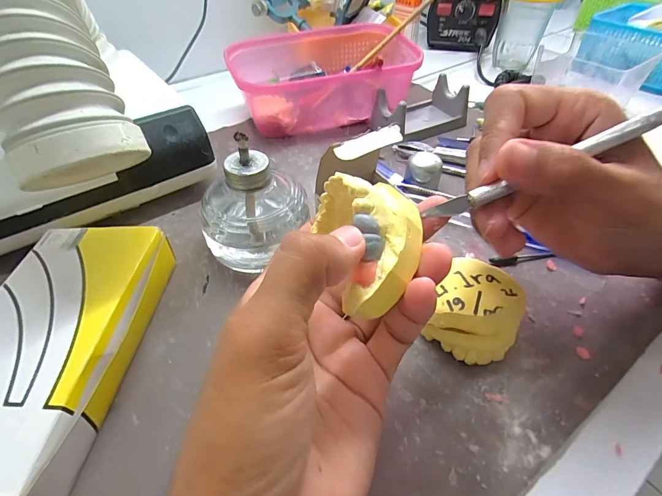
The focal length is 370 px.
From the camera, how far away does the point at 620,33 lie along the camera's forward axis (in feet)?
1.470

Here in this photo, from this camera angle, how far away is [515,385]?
0.651 ft

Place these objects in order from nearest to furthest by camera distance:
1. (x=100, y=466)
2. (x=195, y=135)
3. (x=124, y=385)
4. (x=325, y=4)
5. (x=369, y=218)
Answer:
(x=369, y=218)
(x=100, y=466)
(x=124, y=385)
(x=195, y=135)
(x=325, y=4)

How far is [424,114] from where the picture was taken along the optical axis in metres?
0.409

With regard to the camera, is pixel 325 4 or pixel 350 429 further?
pixel 325 4

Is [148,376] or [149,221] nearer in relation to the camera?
[148,376]

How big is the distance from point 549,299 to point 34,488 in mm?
283

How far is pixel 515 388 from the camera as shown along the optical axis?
0.197 m

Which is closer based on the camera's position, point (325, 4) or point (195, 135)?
point (195, 135)

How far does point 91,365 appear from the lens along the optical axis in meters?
0.176

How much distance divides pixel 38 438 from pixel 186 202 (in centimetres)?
19.8

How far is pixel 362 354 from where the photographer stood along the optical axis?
154 millimetres

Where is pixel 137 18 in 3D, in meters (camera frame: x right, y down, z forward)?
(-0.303, -0.359, 0.571)

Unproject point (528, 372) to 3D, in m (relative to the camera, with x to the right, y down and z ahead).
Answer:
(0.110, 0.069, 0.204)

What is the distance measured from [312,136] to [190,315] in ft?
0.775

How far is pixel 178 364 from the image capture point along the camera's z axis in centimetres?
20.7

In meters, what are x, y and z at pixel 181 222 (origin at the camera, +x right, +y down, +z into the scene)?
(-0.119, -0.020, 0.292)

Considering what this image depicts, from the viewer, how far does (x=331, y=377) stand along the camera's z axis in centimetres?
15.1

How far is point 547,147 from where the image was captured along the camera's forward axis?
0.146 metres

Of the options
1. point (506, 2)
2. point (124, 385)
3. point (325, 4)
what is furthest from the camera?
point (506, 2)

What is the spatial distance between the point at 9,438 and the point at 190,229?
0.165m

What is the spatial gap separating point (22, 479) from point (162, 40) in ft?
2.129

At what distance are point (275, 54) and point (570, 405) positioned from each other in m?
0.410
